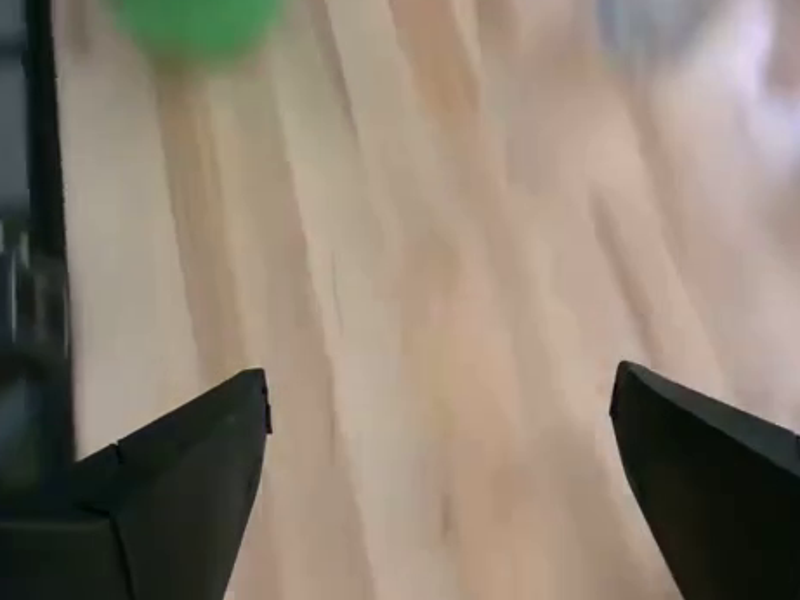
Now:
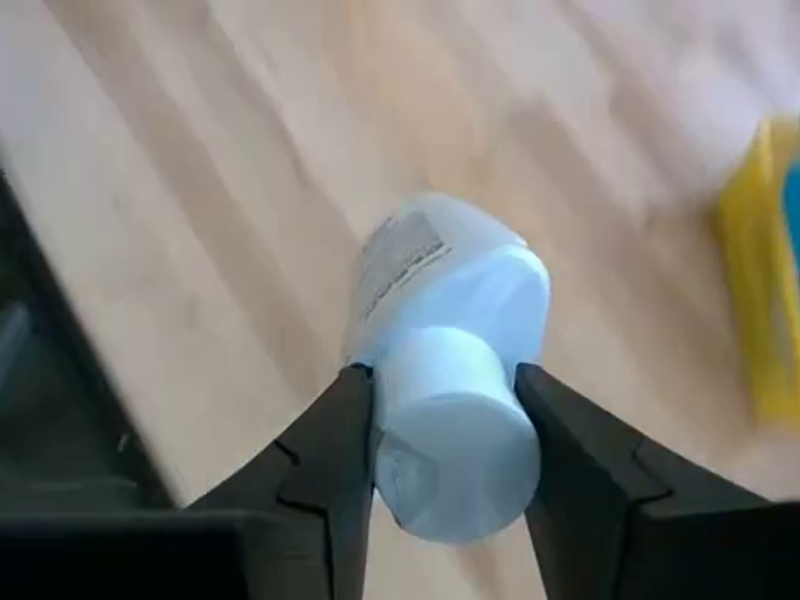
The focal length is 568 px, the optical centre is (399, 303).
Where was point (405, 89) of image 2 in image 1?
[463, 375]
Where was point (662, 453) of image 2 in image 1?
on the gripper
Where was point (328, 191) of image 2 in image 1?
[354, 456]
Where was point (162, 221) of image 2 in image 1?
hidden
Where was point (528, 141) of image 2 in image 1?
[567, 469]
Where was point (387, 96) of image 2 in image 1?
[444, 376]
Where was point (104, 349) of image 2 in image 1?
hidden
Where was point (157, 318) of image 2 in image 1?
hidden
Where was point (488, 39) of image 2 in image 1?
[561, 348]
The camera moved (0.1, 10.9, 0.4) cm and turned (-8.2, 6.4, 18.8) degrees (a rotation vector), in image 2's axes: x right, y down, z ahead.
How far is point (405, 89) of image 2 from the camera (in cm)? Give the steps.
In image 1: (463, 375)
Lens distortion: small
Without the rotation = (463, 375) rotated by (8.2, -6.4, -18.8) degrees = (406, 281)
Shift in y = 281 - 89 = 192 px
Pixels from centre = 281 - 303 = -22 px
Depth = (focal length * move down - pixels from centre * move ahead) / shift = (568 * 10.9 - (-22) * 0.4) / 192 = (6191.2 - (-8.8)) / 192 = 6200 / 192 = 32.3 cm
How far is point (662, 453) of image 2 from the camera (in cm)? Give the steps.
In image 1: it moves with the camera, so can't triangulate
Estimated depth: about 7.0 cm
